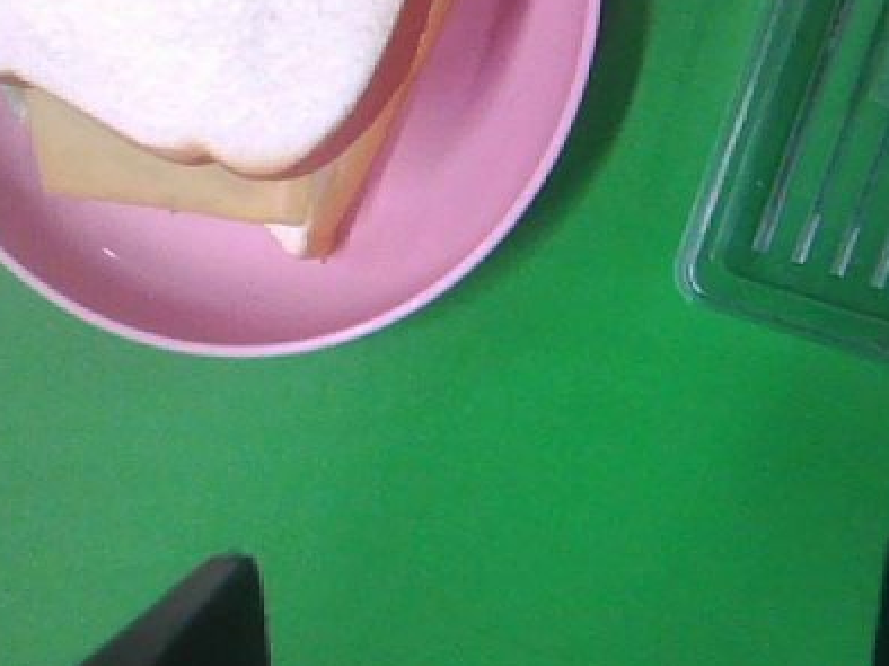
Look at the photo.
Quick one: fingertip distance to the plate at (170, 281)?
Options: 24.6cm | 39.5cm
24.6cm

How far to the left or right of where the gripper is pointing is the green cloth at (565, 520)?
Right by 0.7cm.

Camera-to-green cloth range?
Options: 3.3cm | 15.4cm | 7.2cm | 33.3cm
33.3cm

